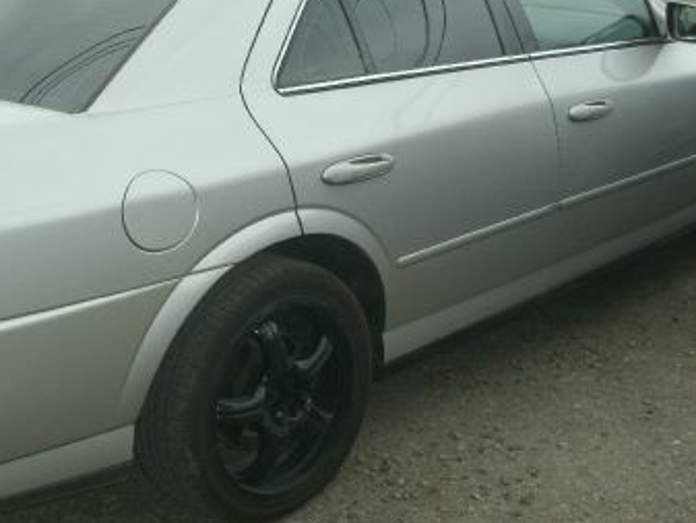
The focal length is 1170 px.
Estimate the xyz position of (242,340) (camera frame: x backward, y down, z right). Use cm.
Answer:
(-279, 19, -25)

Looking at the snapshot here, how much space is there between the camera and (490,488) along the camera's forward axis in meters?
3.24

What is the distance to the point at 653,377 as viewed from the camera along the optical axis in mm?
3957

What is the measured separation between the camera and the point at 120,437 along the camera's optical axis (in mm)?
2588

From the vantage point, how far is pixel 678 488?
3247mm

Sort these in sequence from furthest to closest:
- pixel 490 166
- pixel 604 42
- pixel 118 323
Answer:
pixel 604 42
pixel 490 166
pixel 118 323

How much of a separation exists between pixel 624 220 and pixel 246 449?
69.3 inches

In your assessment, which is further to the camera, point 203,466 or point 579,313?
point 579,313

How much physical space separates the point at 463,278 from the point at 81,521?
1.29m

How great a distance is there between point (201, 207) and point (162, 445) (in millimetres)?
558

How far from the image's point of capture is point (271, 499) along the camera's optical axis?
9.75 ft

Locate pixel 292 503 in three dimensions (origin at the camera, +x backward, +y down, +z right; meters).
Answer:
(-3.03, 0.62, -0.14)

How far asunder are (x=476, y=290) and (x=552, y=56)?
2.64 feet

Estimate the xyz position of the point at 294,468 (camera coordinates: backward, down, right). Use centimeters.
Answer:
(-307, 54, -14)

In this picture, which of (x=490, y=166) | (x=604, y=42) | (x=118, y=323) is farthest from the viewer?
(x=604, y=42)

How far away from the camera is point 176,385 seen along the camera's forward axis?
8.61ft

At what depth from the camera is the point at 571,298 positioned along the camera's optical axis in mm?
4718

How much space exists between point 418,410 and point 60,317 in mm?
1627

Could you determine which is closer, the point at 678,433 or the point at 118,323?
the point at 118,323

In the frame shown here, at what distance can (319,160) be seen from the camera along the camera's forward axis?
9.48 feet

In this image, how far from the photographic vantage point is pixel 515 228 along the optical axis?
359 centimetres

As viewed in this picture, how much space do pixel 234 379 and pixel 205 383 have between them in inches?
7.6
